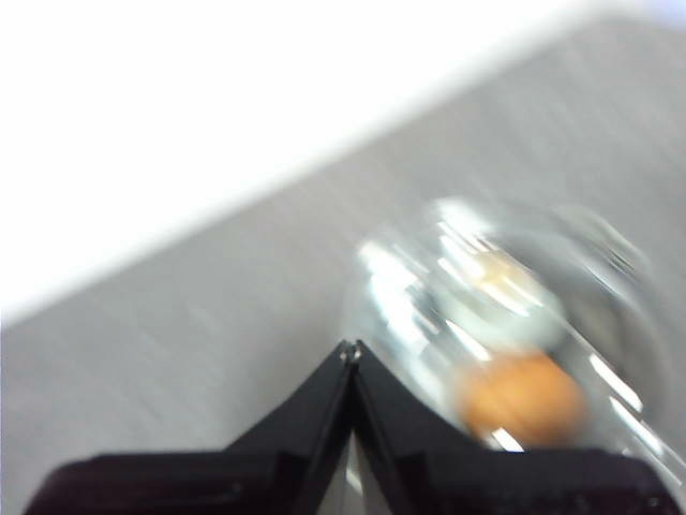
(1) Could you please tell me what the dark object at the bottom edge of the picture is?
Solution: The gripper's black fingers
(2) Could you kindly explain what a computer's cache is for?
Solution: A cache keeps frequently used data close at hand so that the computer can get to it more quickly.
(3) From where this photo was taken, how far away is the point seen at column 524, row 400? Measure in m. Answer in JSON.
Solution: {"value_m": 0.393}
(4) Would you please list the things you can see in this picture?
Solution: There is a black gripper, a shiny clear container or wrapping, a rounded orange item and a pale item in it, and a grey surface.
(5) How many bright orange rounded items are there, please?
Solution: Just one
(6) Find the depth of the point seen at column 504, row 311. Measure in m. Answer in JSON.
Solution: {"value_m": 0.336}
